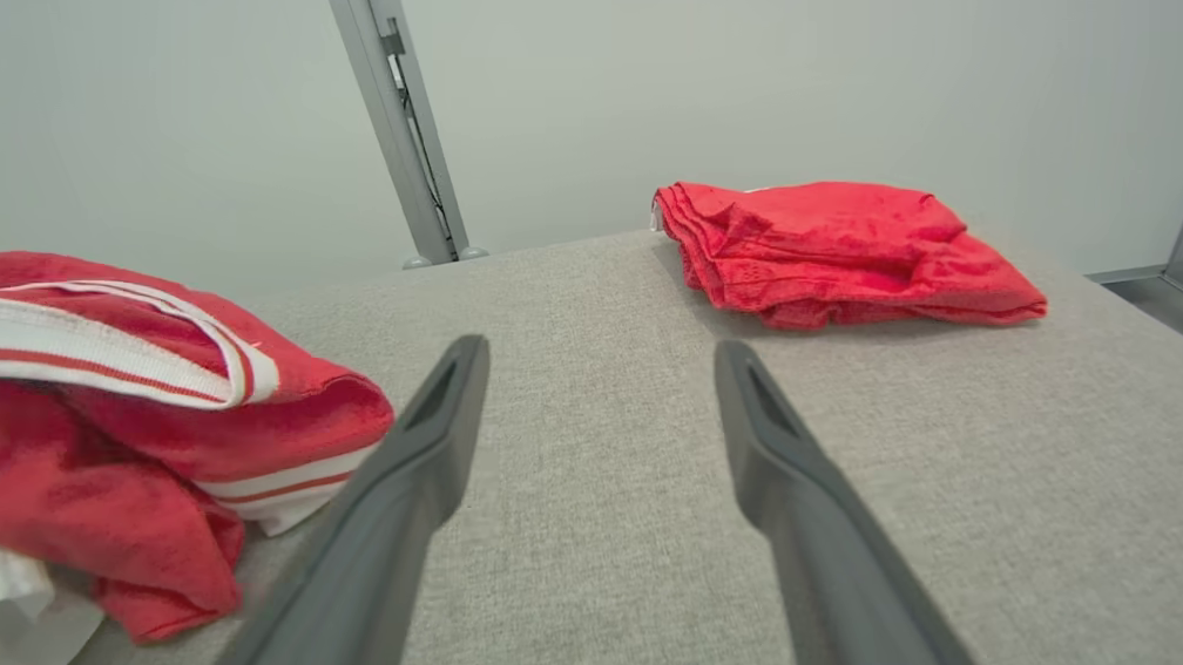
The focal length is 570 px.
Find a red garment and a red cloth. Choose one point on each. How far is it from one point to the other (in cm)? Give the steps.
Red garment: pixel (119, 421), depth ≈ 16.3 cm
Red cloth: pixel (817, 255), depth ≈ 25.9 cm
Difference in the image plane ≈ 24.5 cm
Depth difference = 25.9 − 16.3 = 9.6 cm
Distance = √(difference in the image plane² + depth difference²) = √(24.5² + 9.6²) = 26.3 cm
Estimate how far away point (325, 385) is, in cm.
19.6
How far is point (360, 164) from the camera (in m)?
0.625
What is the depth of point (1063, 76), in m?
0.641
